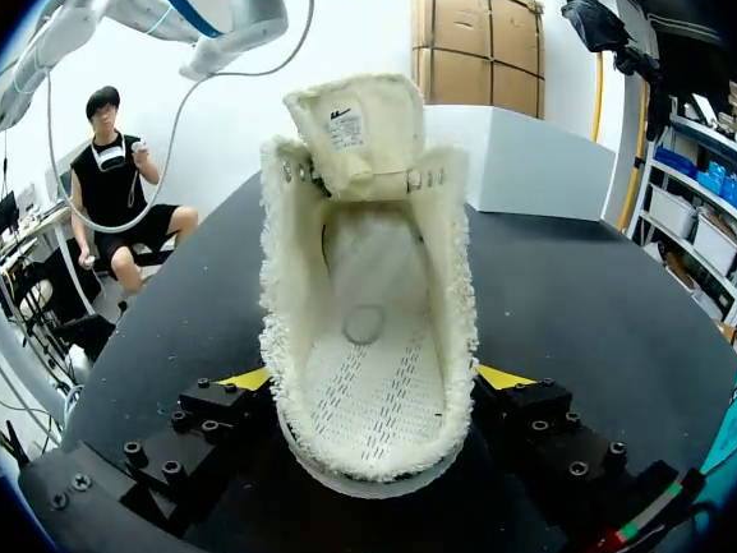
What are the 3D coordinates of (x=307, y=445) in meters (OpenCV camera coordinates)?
(-0.018, 0.048, 0.064)

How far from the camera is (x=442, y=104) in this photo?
1.135 m

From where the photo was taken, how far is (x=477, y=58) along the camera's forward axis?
99.2 centimetres

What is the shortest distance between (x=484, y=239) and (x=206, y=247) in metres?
0.289

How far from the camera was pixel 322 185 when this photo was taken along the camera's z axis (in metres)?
0.141

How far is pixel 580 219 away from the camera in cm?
35.1

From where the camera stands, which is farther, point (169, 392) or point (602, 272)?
point (602, 272)

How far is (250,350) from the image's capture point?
138 mm

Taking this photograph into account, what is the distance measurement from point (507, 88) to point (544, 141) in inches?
50.87

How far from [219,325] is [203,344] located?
1.8 centimetres

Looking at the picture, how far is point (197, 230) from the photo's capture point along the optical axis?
0.278 m

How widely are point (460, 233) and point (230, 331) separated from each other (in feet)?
0.462

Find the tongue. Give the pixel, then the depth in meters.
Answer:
[358, 128], 0.131 meters

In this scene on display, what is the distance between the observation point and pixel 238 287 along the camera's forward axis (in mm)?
186

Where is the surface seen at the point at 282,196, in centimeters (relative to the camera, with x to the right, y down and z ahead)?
(-3.7, -3.4, 10.7)

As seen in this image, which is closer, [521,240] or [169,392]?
[169,392]

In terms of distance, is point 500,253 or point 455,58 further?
point 455,58

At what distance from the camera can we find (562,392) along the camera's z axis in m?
0.064
